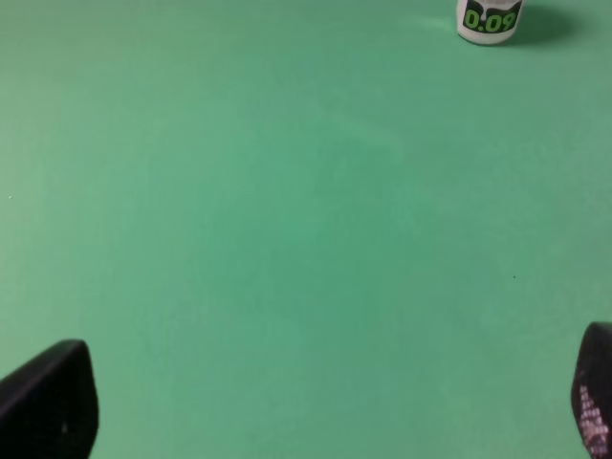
[request] What's the range from the camera to pixel column 293, row 422 in centimeters?
[reply] About 30.6cm
[request] What's the range from the camera to pixel column 534, row 357 in centimeters?
[reply] About 32.0cm
[request] What's the range from the camera to pixel column 379, row 178 in centimeters?
[reply] About 40.6cm
[request] What's the range from the camera to pixel column 112, row 181 in centimeters?
[reply] About 42.1cm
